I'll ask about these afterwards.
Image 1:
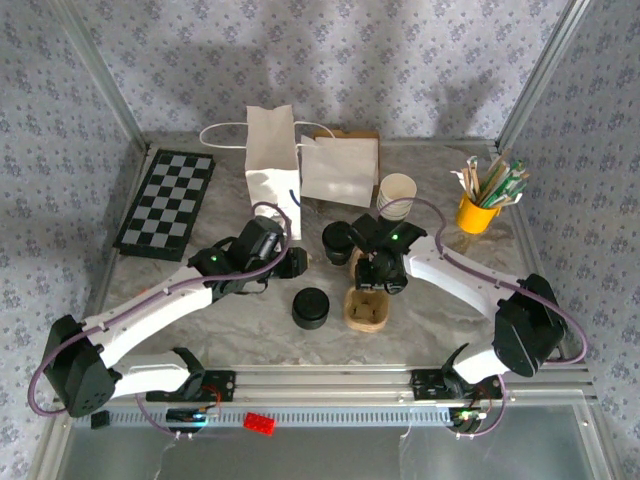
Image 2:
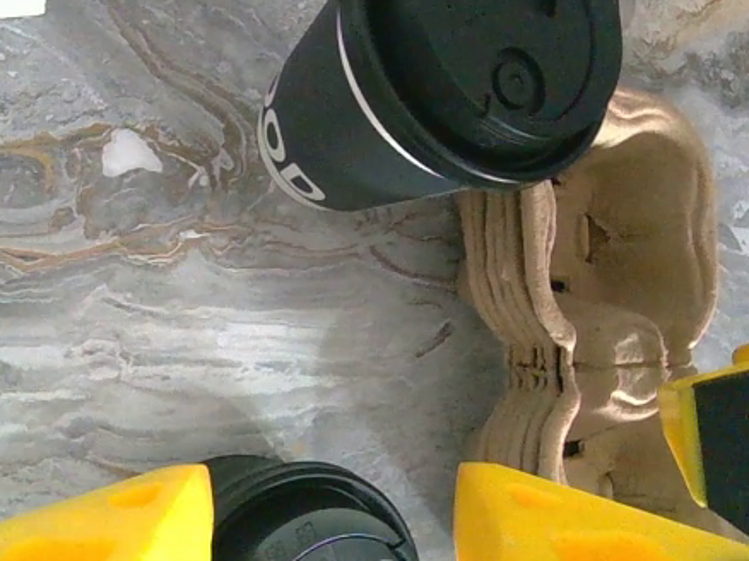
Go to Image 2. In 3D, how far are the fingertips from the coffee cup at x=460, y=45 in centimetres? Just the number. 11.4
